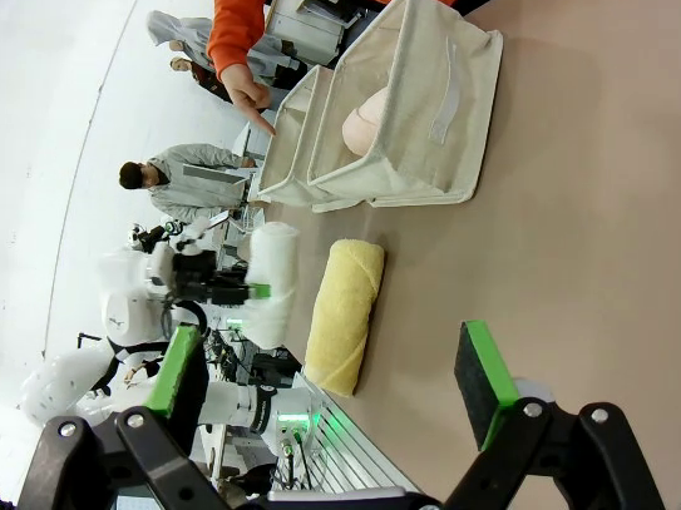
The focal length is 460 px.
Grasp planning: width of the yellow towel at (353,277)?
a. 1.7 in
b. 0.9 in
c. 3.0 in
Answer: c
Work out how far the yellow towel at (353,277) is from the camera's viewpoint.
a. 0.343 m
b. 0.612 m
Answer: b
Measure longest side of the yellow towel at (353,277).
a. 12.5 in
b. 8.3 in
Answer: b
